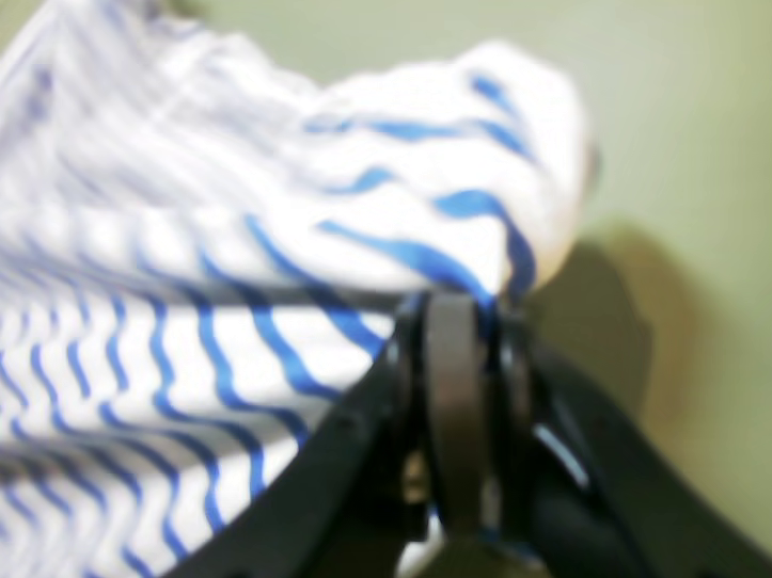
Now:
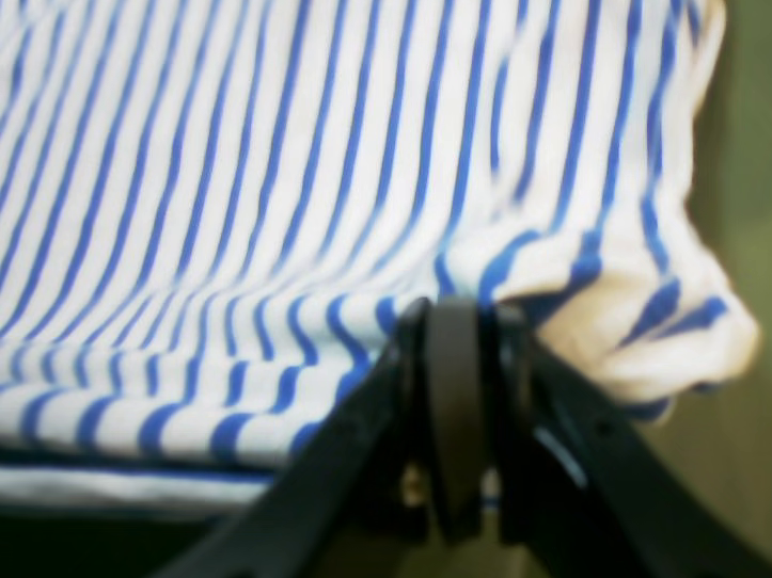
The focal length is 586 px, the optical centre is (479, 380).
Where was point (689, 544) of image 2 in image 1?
on the gripper
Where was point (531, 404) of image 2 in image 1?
on the gripper
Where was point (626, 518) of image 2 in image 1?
on the gripper
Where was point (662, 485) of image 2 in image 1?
on the gripper
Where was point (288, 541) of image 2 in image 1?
on the gripper
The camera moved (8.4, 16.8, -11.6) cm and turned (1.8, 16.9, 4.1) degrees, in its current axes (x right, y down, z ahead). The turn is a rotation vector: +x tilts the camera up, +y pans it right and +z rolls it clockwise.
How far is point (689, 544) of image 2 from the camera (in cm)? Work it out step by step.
Same point in image 1: it moves with the camera, so can't triangulate
Depth ≈ 6.3 cm
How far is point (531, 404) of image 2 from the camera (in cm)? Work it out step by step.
Same point in image 1: it moves with the camera, so can't triangulate
Depth ≈ 9.5 cm
